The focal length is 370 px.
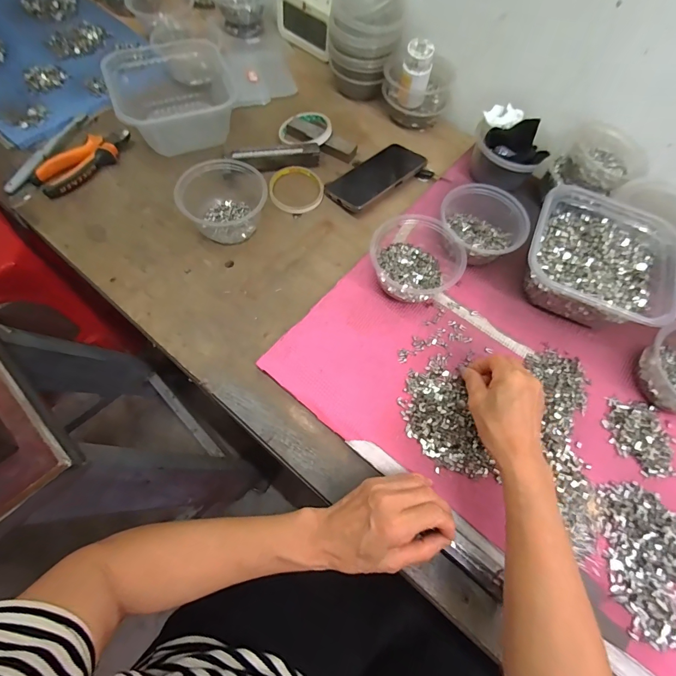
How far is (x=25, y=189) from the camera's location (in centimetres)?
51.1

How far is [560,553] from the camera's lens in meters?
0.293

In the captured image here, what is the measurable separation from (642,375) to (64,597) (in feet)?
2.014

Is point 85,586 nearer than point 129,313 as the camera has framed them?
Yes

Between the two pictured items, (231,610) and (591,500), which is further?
(231,610)

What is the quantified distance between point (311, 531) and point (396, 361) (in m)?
0.208

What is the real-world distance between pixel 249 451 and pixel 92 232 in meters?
0.748

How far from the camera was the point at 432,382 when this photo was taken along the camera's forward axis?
0.438 m

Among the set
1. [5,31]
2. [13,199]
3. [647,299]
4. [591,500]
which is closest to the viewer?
[591,500]

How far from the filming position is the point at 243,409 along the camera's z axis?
16.78 inches

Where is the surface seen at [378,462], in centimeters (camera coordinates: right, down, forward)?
(4.4, 13.4, 39.8)

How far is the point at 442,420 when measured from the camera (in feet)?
1.357

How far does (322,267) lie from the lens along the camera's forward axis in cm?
50.8

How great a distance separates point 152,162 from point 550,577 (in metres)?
0.700

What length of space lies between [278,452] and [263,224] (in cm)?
31.6

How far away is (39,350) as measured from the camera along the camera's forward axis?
628mm

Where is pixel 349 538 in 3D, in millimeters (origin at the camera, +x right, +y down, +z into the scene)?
(10, 177, 326)

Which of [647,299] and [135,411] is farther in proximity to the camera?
[135,411]

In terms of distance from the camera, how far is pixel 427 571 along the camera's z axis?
0.373 metres

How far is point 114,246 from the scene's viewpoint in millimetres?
498

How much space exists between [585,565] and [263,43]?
0.944m

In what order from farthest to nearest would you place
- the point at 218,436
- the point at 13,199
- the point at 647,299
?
1. the point at 218,436
2. the point at 13,199
3. the point at 647,299

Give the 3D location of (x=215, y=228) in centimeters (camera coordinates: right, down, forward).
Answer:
(-17.0, -15.2, 51.1)
